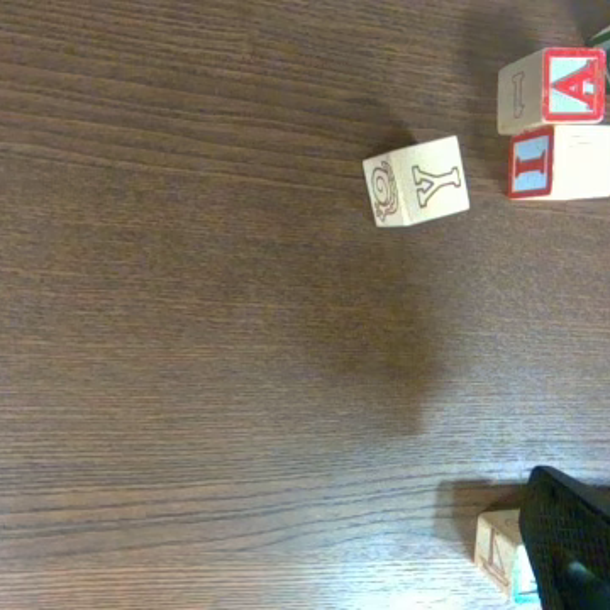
**How much farther forward along the tool axis is the red-framed block located at (x=560, y=161) than the fingertips?
a: 11.3 in
b: 6.4 in**
b

**What left-right shift would put the TCP in line with the red-framed block located at (x=560, y=161)?
a: 5.1 in left
b: 5.1 in right**
b

